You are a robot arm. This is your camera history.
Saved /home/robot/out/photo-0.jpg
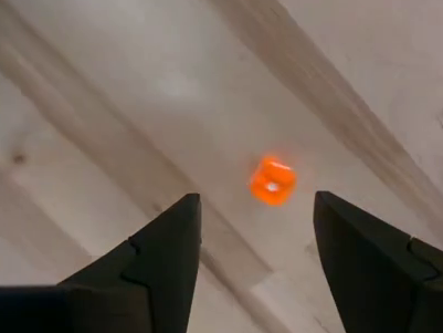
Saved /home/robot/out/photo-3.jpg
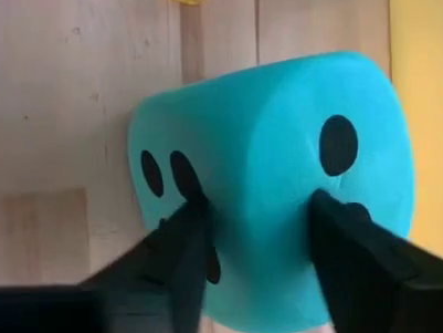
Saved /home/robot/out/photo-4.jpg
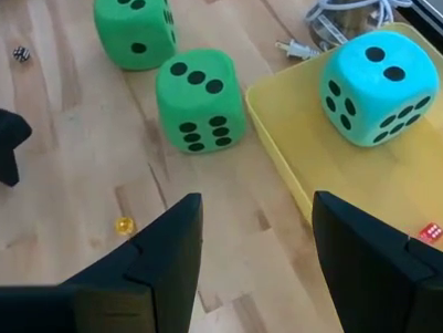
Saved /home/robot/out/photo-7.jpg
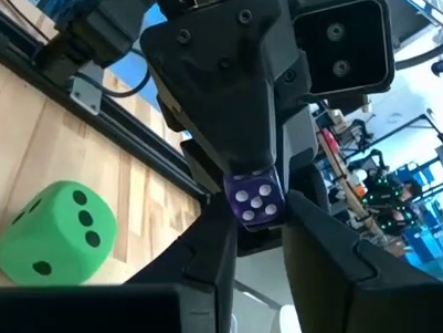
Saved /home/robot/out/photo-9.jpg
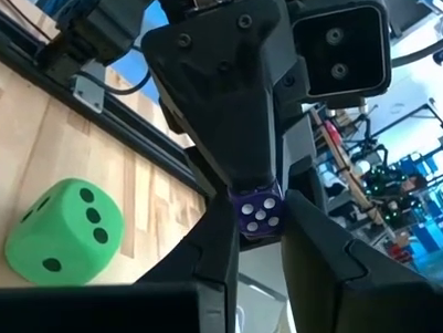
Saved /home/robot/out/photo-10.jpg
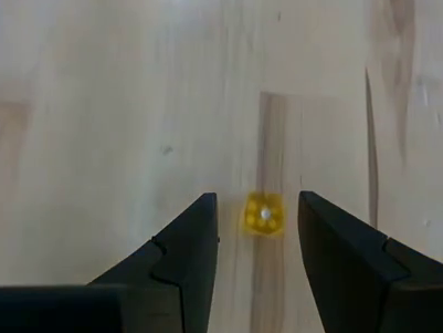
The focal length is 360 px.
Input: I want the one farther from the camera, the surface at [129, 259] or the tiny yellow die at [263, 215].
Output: I think the tiny yellow die at [263, 215].
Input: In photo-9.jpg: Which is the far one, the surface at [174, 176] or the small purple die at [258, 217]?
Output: The surface at [174, 176] sits farther back.
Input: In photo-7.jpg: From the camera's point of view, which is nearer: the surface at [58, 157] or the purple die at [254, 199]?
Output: The purple die at [254, 199], it seems.
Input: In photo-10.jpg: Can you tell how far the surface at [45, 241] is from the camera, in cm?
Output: About 13.2 centimetres.
